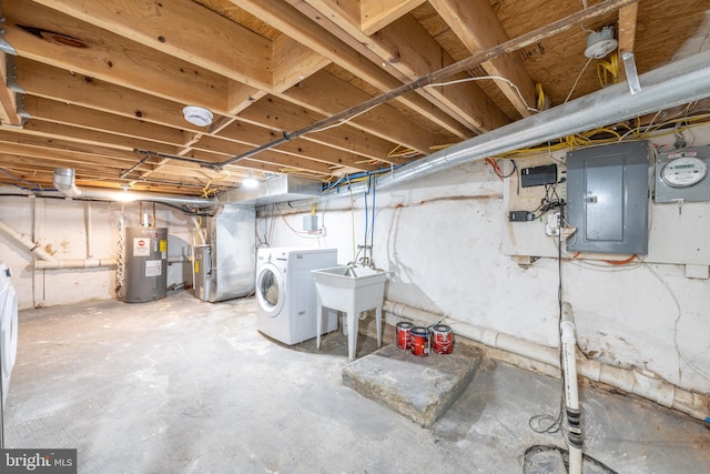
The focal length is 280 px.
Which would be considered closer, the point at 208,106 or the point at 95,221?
the point at 208,106

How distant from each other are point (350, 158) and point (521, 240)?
70.5 inches

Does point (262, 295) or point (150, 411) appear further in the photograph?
point (262, 295)

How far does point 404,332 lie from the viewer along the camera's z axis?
2.53 metres

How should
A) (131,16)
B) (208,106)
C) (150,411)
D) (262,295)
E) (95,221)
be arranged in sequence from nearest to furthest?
(131,16) < (208,106) < (150,411) < (262,295) < (95,221)

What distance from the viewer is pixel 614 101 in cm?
130

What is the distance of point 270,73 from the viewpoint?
1399 mm

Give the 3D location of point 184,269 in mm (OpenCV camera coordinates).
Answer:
(-3406, 643, 5633)

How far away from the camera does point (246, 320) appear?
3.76 metres

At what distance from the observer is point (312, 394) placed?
211 cm

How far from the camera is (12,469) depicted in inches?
54.7

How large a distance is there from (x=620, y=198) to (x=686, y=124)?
51cm

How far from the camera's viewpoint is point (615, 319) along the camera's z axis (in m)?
1.98

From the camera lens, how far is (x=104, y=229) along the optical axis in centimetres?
488

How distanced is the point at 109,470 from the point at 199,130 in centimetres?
200

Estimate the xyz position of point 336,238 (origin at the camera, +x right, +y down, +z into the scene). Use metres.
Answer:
(-0.25, 0.02, 3.91)

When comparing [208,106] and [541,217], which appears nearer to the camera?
[208,106]

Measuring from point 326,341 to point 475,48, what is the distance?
9.38ft

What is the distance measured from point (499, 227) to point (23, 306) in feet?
21.4

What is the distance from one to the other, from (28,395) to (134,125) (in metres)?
2.11

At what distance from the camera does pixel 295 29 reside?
3.35 feet

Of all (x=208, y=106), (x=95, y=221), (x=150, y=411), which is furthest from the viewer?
(x=95, y=221)

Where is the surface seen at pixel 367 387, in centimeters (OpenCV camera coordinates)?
(9, 110, 204)
